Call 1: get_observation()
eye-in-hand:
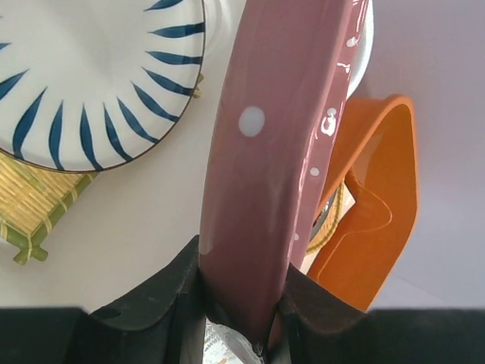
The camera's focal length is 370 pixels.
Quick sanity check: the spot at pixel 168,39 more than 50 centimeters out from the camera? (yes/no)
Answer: no
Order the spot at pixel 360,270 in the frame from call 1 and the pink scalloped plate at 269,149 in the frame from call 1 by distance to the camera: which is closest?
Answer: The pink scalloped plate at 269,149 in the frame from call 1 is the nearer one.
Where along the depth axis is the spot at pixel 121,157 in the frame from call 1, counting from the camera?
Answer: Approximately 29.5 centimeters.
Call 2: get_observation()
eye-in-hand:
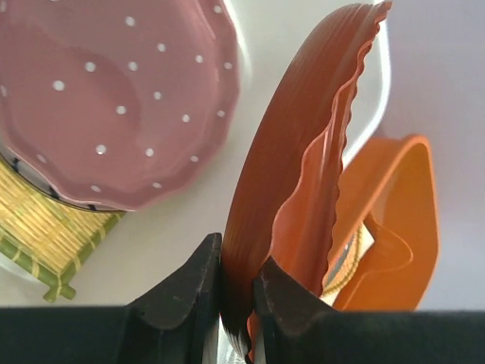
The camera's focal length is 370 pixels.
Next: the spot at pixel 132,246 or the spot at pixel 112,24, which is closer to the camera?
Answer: The spot at pixel 112,24 is in front.
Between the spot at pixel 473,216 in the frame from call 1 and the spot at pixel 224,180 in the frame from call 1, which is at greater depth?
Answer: The spot at pixel 473,216 in the frame from call 1 sits farther back.
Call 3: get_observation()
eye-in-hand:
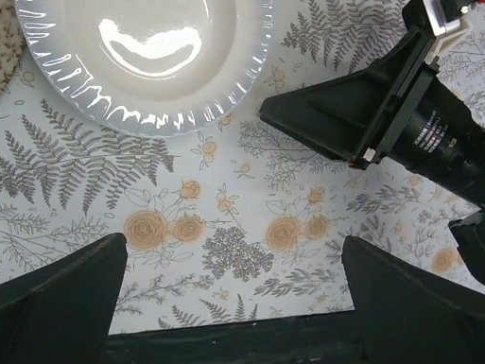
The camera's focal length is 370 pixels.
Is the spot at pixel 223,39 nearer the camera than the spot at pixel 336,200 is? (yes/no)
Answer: yes
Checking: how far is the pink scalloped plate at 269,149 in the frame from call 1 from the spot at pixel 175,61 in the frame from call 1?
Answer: About 25.0 centimeters, straight-line.
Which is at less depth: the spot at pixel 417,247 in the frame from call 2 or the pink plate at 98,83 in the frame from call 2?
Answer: It looks like the pink plate at 98,83 in the frame from call 2 is nearer.
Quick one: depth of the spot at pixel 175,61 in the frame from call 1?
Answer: It's 31.3 centimeters away.
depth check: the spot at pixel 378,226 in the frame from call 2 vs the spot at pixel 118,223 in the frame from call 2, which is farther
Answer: My answer is the spot at pixel 378,226 in the frame from call 2.
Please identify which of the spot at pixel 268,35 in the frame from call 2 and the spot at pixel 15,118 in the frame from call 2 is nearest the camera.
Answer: That's the spot at pixel 15,118 in the frame from call 2.
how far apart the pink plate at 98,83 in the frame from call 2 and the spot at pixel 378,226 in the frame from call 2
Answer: About 56.7 centimeters, straight-line.
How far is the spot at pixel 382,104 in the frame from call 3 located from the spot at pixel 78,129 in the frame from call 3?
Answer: approx 23.8 centimeters
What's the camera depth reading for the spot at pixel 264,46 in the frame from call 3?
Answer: Roughly 30.6 centimeters from the viewpoint.
